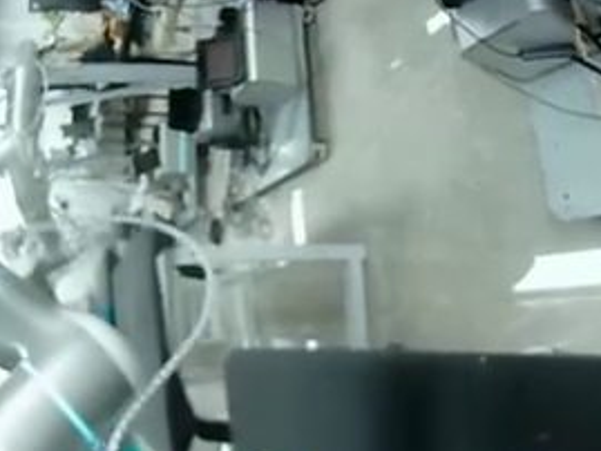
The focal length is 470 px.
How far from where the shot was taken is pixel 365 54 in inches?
66.24

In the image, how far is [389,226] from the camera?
5.067 ft

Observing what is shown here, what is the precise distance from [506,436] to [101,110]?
157.56 inches

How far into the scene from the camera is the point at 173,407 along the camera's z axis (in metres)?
1.205

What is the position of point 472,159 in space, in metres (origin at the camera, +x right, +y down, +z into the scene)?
(0.462, -0.199, 1.233)

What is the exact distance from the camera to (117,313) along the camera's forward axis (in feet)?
7.248

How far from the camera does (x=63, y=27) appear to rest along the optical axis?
4412mm

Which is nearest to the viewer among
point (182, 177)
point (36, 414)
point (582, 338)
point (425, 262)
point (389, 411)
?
point (36, 414)

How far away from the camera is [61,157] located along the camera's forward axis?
3.491 m

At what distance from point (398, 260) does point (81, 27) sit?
15.541ft

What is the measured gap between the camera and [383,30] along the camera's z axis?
5.221 ft

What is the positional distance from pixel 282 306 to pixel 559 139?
5.022ft

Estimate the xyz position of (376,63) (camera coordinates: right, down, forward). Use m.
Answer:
(0.265, -0.595, 1.625)

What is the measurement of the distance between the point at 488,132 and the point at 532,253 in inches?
13.67

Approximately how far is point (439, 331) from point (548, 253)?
0.443 m

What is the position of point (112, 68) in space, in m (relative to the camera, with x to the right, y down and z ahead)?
(-0.801, -0.739, 1.904)

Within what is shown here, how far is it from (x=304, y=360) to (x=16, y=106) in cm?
157.4

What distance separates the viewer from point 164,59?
205.4 cm

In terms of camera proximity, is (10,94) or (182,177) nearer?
(10,94)

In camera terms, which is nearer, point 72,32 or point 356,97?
point 356,97

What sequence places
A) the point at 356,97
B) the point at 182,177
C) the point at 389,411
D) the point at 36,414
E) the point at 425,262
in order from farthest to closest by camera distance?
1. the point at 182,177
2. the point at 356,97
3. the point at 425,262
4. the point at 389,411
5. the point at 36,414

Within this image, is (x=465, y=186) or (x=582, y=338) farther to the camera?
(x=465, y=186)

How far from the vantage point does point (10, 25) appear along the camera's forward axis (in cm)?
503.6
